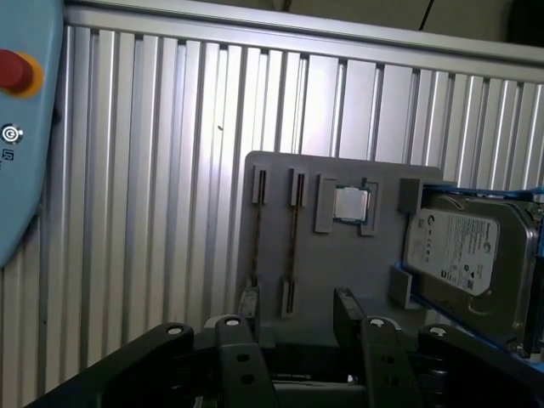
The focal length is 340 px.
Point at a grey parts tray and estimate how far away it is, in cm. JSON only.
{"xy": [333, 251], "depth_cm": 34.6}
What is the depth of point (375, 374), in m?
0.080
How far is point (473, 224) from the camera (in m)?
0.255
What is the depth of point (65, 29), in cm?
30.7
